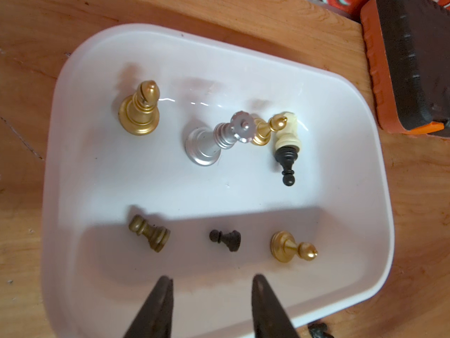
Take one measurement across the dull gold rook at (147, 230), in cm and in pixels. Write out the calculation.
Actual span ~ 2.8 cm
Edge pixels: (131, 220), (165, 243)
Span in the image = sqrt((165 - 131)**2 + (243 - 220)**2) = 41 px
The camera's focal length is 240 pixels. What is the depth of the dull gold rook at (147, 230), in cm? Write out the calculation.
Distance from the camera = focal length * actual span / span in the image = 240 * 2.8 / 41 = 16.4 cm
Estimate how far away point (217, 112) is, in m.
0.212
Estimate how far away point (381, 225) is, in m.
0.200
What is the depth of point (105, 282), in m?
0.155
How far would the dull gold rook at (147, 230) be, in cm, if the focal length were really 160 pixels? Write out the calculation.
Distance from the camera = focal length * actual span / span in the image = 160 * 2.8 / 41 = 10.9 cm
